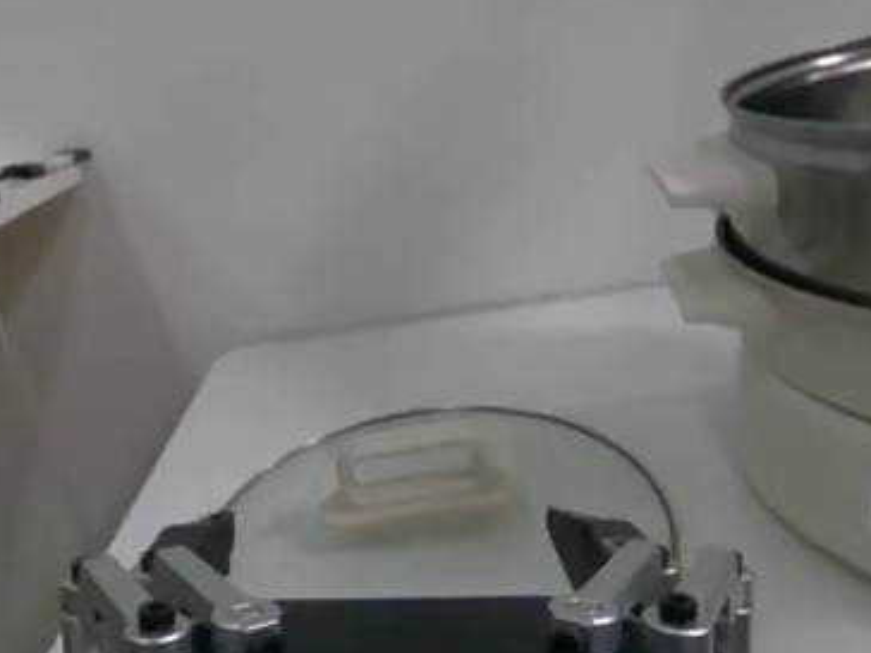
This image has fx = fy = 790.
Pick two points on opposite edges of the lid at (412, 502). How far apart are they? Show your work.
True span ≈ 27.6 cm
Edge pixels: (230, 505), (663, 498)
Span in pixels = sqrt((663 - 230)^2 + (505 - 498)^2) = 433 px
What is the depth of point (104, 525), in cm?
92.0
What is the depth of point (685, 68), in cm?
66.7
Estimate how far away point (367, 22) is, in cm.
68.2
